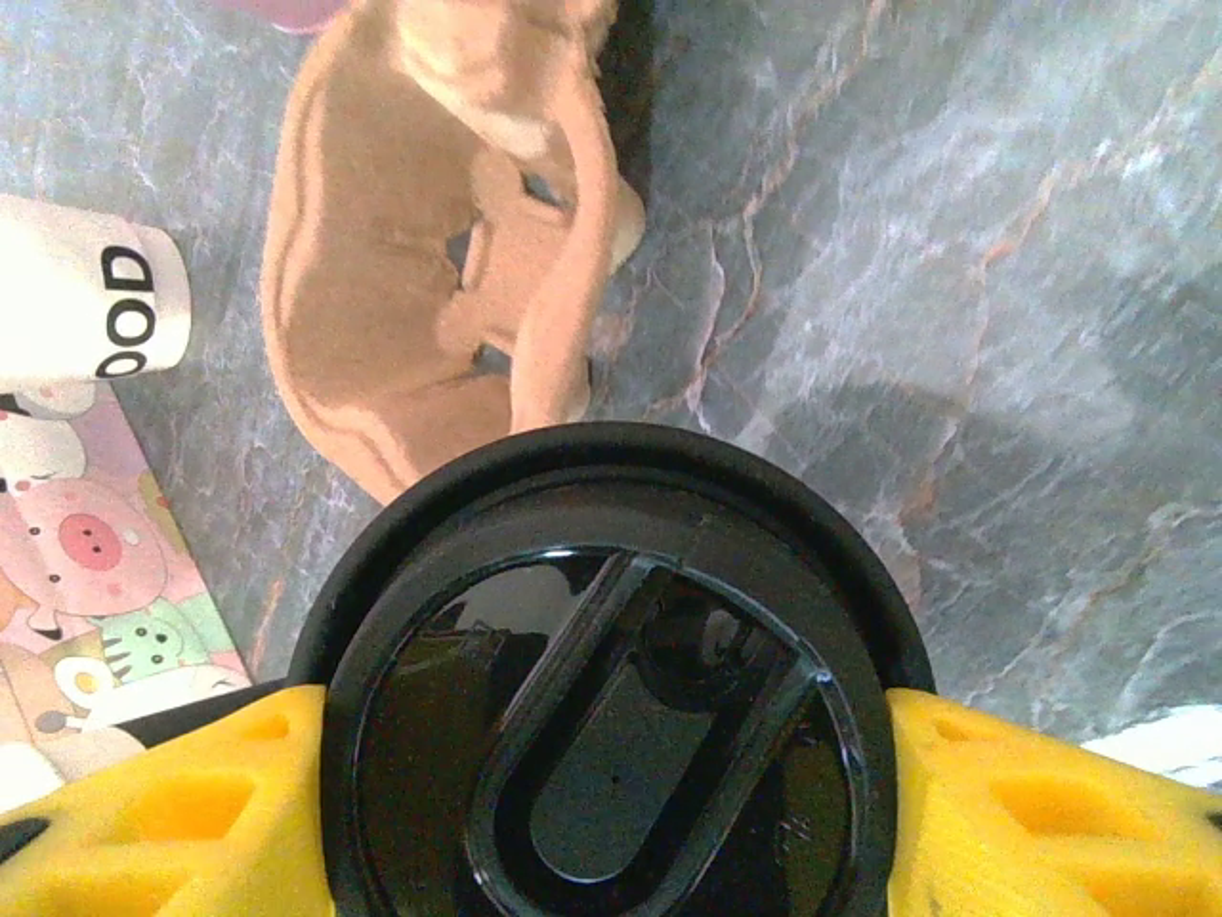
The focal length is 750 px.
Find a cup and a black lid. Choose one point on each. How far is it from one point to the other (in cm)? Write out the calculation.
Cup: at (96, 295), depth ≈ 27.3 cm
Black lid: at (604, 702), depth ≈ 8.7 cm
Gap in the image plane ≈ 21.0 cm
Depth gap = 27.3 - 8.7 = 18.6 cm
Straight-line distance = √(gap in the image plane² + depth gap²) = √(21.0² + 18.6²) = 28.1 cm
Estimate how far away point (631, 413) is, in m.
0.183
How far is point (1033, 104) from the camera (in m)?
0.126
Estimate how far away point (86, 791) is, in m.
0.069
